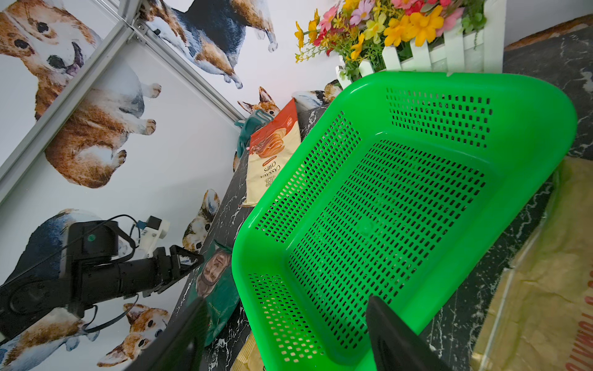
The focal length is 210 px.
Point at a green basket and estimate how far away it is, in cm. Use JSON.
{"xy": [427, 155], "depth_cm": 31.4}
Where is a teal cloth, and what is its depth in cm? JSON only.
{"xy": [258, 119], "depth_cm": 74.7}
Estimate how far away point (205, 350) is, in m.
0.082
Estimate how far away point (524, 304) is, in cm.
18.7
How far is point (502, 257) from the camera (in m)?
0.220
